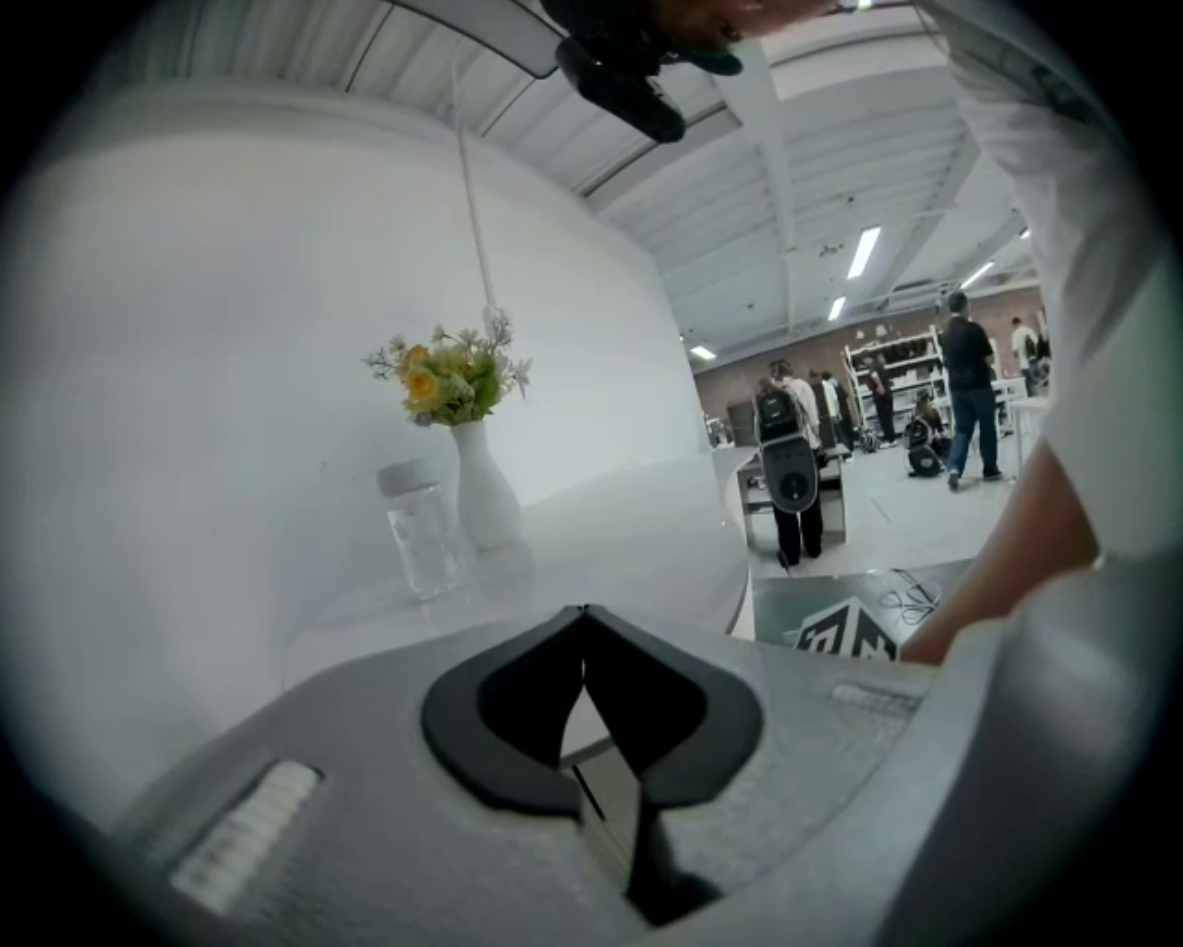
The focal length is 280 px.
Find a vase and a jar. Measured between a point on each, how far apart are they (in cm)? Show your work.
Vase: at (483, 504), depth ≈ 42.1 cm
Jar: at (416, 535), depth ≈ 26.3 cm
Gap across the image ≈ 2.1 cm
Depth gap = 42.1 - 26.3 = 15.8 cm
Straight-line distance = √(gap across the image² + depth gap²) = √(2.1² + 15.8²) = 15.9 cm
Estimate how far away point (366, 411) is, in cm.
51.7
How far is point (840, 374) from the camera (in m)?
4.346
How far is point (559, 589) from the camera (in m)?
0.243
